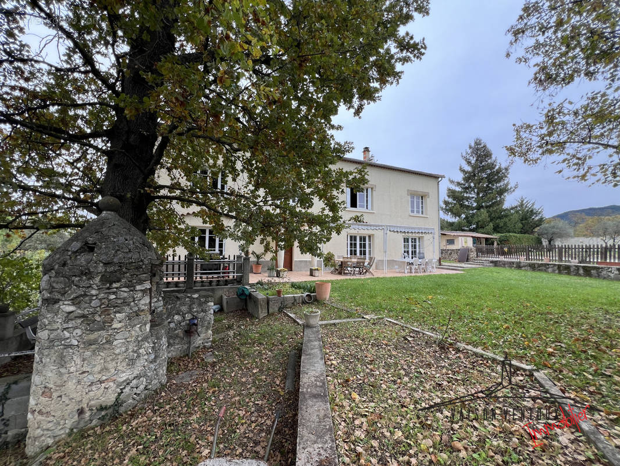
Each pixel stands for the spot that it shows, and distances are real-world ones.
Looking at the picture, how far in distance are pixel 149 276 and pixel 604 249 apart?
19786 millimetres

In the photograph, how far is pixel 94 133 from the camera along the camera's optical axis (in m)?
3.82

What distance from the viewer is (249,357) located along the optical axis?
4.57 m

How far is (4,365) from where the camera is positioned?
433cm

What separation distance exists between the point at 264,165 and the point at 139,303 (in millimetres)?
2838

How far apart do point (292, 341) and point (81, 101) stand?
6.52 meters

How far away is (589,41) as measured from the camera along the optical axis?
15.0ft

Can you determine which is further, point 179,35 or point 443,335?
point 443,335

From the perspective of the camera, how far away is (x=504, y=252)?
57.1 ft

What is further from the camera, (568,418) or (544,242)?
(544,242)

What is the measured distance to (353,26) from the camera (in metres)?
4.29

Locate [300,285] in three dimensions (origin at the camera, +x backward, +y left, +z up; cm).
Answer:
(-904, 35, -203)

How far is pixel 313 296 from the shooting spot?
7801 millimetres

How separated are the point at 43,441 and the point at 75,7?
5.55m

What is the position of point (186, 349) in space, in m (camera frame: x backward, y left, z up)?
(-4.84, 2.57, -2.43)

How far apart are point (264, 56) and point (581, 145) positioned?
707cm

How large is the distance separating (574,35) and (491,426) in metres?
7.38

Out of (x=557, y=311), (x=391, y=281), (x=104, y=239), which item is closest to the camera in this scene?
(x=104, y=239)

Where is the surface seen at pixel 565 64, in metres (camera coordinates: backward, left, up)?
(-5.28, -5.81, 3.81)

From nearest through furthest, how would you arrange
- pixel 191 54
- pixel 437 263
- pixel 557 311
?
pixel 191 54, pixel 557 311, pixel 437 263

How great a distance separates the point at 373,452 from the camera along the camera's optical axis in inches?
85.5

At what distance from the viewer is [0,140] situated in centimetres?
375

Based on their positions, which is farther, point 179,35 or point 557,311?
point 557,311
